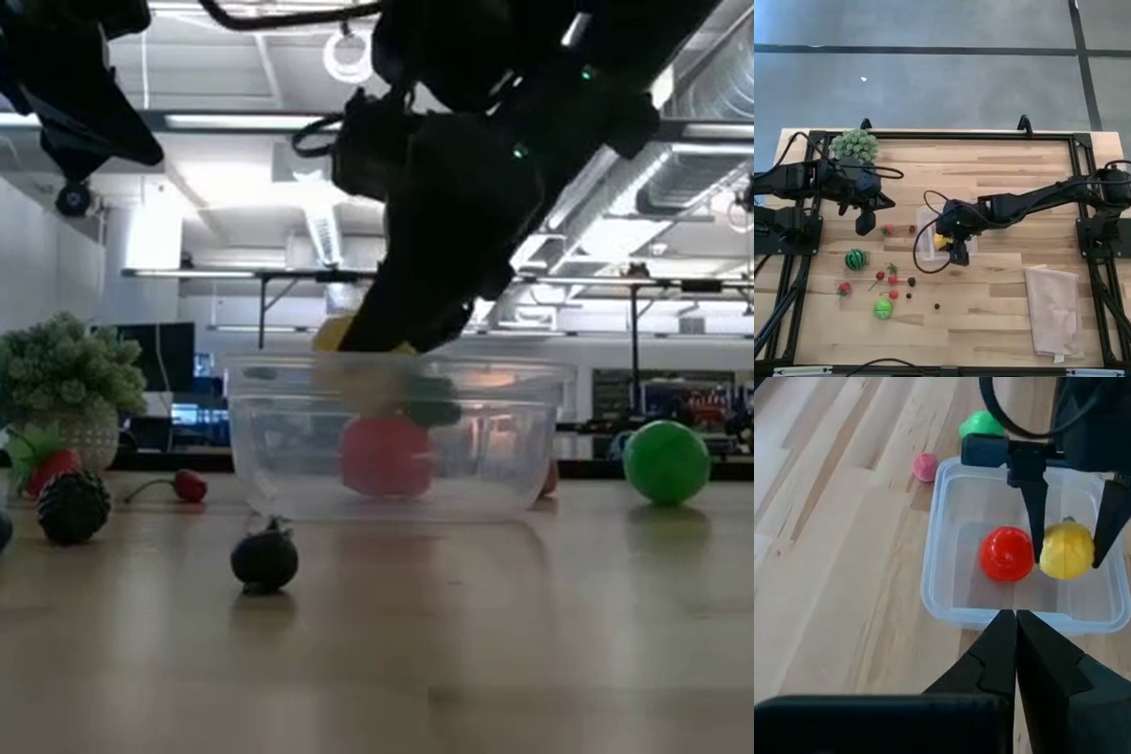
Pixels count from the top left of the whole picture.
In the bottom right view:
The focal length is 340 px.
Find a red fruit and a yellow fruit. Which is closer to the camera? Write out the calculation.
Red fruit: at (1007, 554), depth ≈ 33.3 cm
Yellow fruit: at (1068, 550), depth ≈ 28.1 cm
Compare the depths: 28.1 < 33.3
Closer: yellow fruit
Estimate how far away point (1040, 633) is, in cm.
8.6
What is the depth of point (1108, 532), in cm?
27.4
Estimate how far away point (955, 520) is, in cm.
38.4
